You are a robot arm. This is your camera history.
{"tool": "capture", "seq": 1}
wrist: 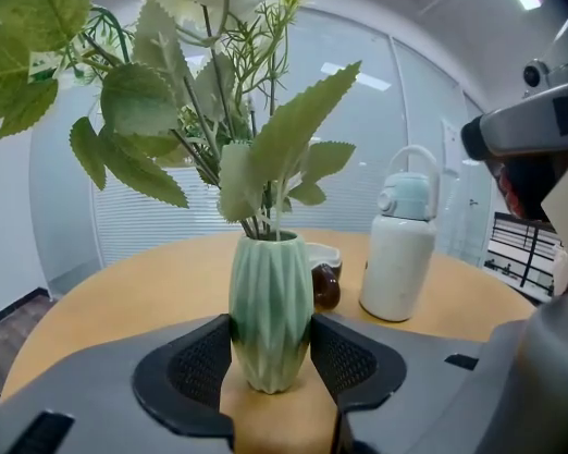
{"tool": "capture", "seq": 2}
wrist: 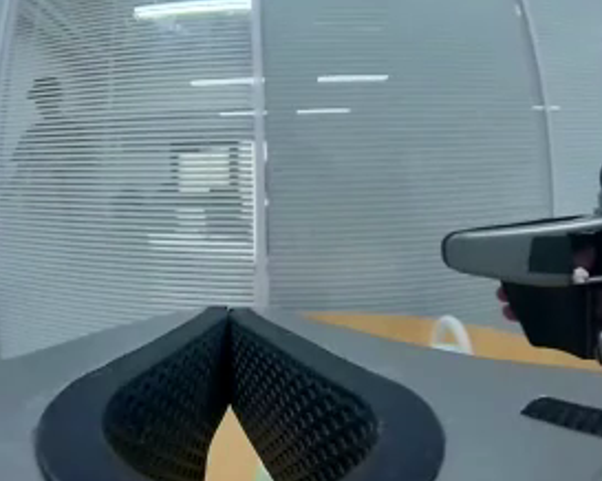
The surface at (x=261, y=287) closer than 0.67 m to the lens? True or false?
False
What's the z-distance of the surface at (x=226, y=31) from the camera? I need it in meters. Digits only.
0.952
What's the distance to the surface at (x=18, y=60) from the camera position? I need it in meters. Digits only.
0.867
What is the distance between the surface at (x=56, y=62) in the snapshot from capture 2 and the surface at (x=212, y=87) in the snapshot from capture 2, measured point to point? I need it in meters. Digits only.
0.642
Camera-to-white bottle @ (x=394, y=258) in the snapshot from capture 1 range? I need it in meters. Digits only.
0.172
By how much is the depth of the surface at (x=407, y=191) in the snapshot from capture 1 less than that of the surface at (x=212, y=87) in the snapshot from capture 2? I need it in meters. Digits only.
0.816
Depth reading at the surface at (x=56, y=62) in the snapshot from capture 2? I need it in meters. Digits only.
0.894
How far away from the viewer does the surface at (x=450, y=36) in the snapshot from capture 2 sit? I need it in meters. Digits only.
1.036
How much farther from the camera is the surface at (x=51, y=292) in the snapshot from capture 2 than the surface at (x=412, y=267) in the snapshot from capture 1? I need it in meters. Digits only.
0.873
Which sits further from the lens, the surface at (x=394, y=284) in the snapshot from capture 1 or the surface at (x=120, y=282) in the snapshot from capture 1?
surface at (x=120, y=282) in the snapshot from capture 1
